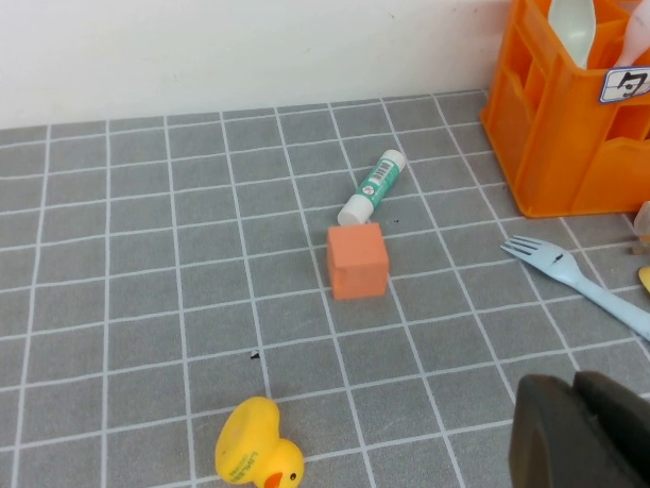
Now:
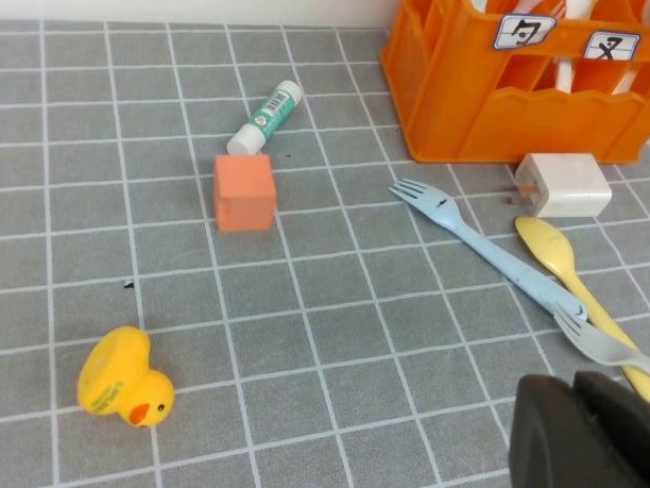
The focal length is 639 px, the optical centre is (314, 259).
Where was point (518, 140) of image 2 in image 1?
[634, 189]
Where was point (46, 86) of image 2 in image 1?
[172, 175]
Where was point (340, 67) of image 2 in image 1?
[441, 131]
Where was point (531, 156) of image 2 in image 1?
[649, 204]
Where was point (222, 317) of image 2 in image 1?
[343, 384]
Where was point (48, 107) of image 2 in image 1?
[175, 194]
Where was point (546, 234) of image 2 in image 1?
out of view
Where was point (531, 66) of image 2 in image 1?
[641, 116]
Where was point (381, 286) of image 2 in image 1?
[501, 347]
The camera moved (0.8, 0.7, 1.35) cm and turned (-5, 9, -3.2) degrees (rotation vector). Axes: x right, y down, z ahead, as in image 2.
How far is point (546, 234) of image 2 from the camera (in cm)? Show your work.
Same point in image 1: out of view, so can't triangulate
Estimated depth ≈ 46.9 cm
